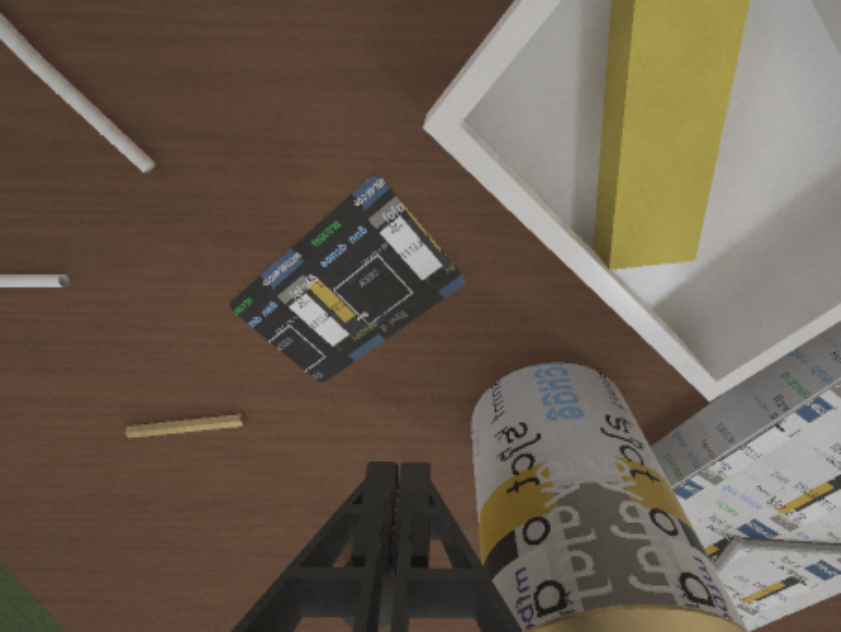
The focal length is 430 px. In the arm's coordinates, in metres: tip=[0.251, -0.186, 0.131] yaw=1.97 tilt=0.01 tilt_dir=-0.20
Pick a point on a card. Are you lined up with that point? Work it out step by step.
Card: pixel (349, 282)
Where the gripper would land: (415, 325)
Error right in the image: about -0.026 m
Error up in the image: about 0.021 m
Image right, in the arm's axes = (cos(yaw), sin(yaw)) = (cos(1.97), sin(1.97)) = (-0.389, 0.921)
Image up, in the arm's axes = (-sin(yaw), cos(yaw)) = (-0.921, -0.389)
Move = error right * image right + error up * image up = -0.026 * (-0.389, 0.921) + 0.021 * (-0.921, -0.389) = (-0.009, -0.032) m
Target = tip + move = (0.251, -0.186) + (-0.009, -0.032) = (0.242, -0.218) m
Length of the move = sqrt((-0.009)^2 + (-0.032)^2) = 0.033 m
Lined up (within 0.02 m)? 0.033 >= 0.02, so no
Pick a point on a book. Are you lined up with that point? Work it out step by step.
Book: pixel (806, 464)
Where the gripper would land: (415, 325)
Error right in the image: about 0.177 m
Error up in the image: about -0.055 m
Image right, in the arm's axes = (cos(yaw), sin(yaw)) = (cos(1.97), sin(1.97)) = (-0.389, 0.921)
Image up, in the arm's axes = (-sin(yaw), cos(yaw)) = (-0.921, -0.389)
Move = error right * image right + error up * image up = 0.177 * (-0.389, 0.921) + (-0.055) * (-0.921, -0.389) = (-0.018, 0.184) m
Target = tip + move = (0.251, -0.186) + (-0.018, 0.184) = (0.233, -0.002) m
Length of the move = sqrt((-0.018)^2 + 0.184^2) = 0.185 m
Lined up (within 0.02 m)? 0.185 >= 0.02, so no
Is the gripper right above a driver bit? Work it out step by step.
Driver bit: pixel (186, 425)
Where the gripper would land: (415, 325)
Error right in the image: about -0.113 m
Error up in the image: about -0.057 m
Image right, in the arm's axes = (cos(yaw), sin(yaw)) = (cos(1.97), sin(1.97)) = (-0.389, 0.921)
Image up, in the arm's axes = (-sin(yaw), cos(yaw)) = (-0.921, -0.389)
Move = error right * image right + error up * image up = -0.113 * (-0.389, 0.921) + (-0.057) * (-0.921, -0.389) = (0.096, -0.082) m
Target = tip + move = (0.251, -0.186) + (0.096, -0.082) = (0.347, -0.268) m
Length of the move = sqrt(0.096^2 + (-0.082)^2) = 0.126 m
Lined up (within 0.02 m)? 0.126 >= 0.02, so no
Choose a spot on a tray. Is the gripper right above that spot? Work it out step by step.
Tray: pixel (777, 176)
Where the gripper would land: (415, 325)
Error right in the image: about 0.127 m
Error up in the image: about 0.064 m
Image right, in the arm's axes = (cos(yaw), sin(yaw)) = (cos(1.97), sin(1.97)) = (-0.389, 0.921)
Image up, in the arm's axes = (-sin(yaw), cos(yaw)) = (-0.921, -0.389)
Move = error right * image right + error up * image up = 0.127 * (-0.389, 0.921) + 0.064 * (-0.921, -0.389) = (-0.108, 0.092) m
Target = tip + move = (0.251, -0.186) + (-0.108, 0.092) = (0.143, -0.094) m
Length of the move = sqrt((-0.108)^2 + 0.092^2) = 0.142 m
Lined up (within 0.02 m)? 0.142 >= 0.02, so no
